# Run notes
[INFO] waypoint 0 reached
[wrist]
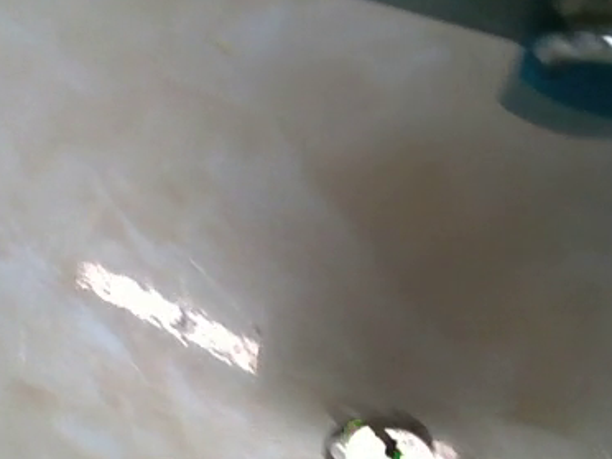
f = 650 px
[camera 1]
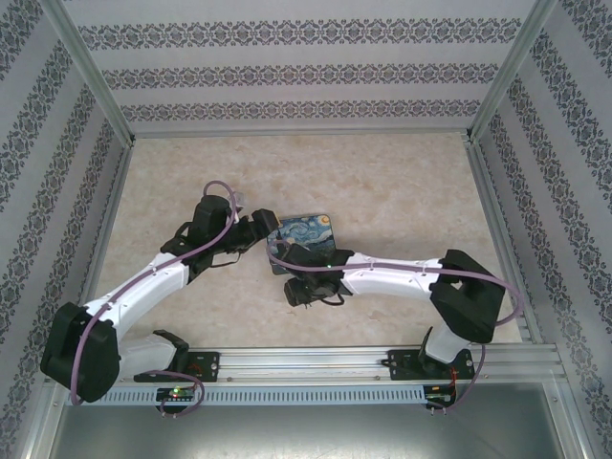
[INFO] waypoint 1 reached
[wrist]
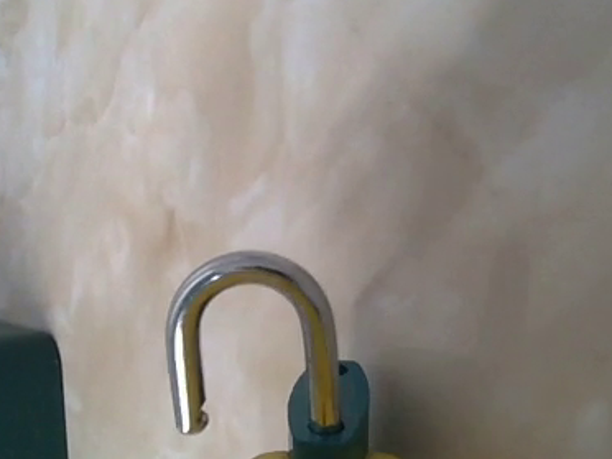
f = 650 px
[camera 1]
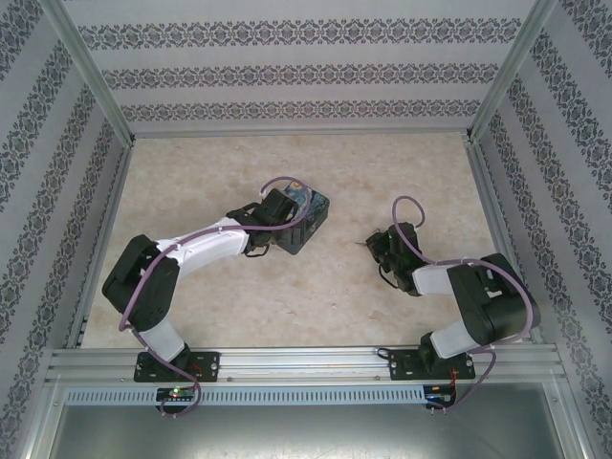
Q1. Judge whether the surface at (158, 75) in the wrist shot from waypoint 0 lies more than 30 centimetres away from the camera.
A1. No.

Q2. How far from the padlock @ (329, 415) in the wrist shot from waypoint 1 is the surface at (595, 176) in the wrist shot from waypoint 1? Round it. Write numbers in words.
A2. Five centimetres.

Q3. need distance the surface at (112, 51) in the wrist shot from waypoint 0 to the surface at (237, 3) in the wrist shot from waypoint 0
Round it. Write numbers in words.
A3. Three centimetres.

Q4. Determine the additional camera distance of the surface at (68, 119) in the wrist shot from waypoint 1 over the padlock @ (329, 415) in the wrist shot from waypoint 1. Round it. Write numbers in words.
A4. Eleven centimetres.

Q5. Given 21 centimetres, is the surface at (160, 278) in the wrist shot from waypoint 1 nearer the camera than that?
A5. Yes.

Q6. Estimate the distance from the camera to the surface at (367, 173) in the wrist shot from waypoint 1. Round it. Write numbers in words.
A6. Eleven centimetres.

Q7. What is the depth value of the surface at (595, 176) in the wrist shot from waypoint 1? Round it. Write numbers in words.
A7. Eight centimetres.

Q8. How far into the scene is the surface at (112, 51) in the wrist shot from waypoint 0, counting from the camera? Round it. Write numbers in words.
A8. Thirteen centimetres.

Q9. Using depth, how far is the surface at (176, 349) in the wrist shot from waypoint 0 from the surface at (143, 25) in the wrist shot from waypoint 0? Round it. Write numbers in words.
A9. Seven centimetres.

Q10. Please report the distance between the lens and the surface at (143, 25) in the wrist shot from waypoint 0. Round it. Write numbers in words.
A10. Thirteen centimetres.

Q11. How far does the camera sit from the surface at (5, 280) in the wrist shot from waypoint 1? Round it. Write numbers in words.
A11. Twenty-five centimetres.

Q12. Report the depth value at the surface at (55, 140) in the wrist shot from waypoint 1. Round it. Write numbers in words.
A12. Twenty-one centimetres.

